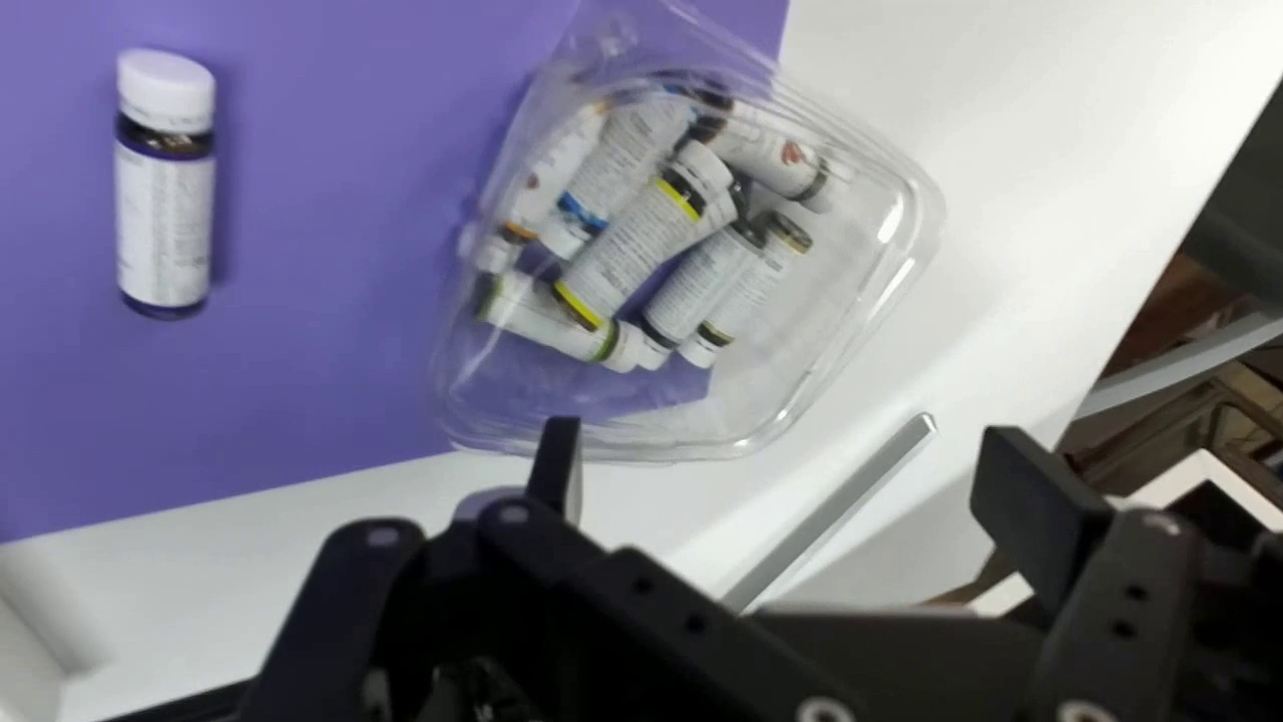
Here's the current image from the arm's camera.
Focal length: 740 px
Input: If a tool must reach the pack from the side facing the bottles at (631,241), is that right or left, from the camera's view? Format: JSON
Output: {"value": "left"}
Input: Rotate the picture 270 degrees clockwise. Does the lone bottle at (165,221) end up below or above the bottles at (631,241)? Format: JSON
Output: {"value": "below"}
Input: Were the two exactly the same model, which would appear tinier in this gripper's view, the bottles at (631,241) or the pack? Format: JSON
Output: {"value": "the pack"}
Input: Which side of the lone bottle at (165,221) needs a block so the pack can't slide sideways into it, right or left, from the camera's view? Format: JSON
Output: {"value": "right"}
Input: If a photographer sorted just the pack and the bottles at (631,241) into near and far layers, would the pack go in the background or the foreground? Format: JSON
Output: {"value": "the background"}
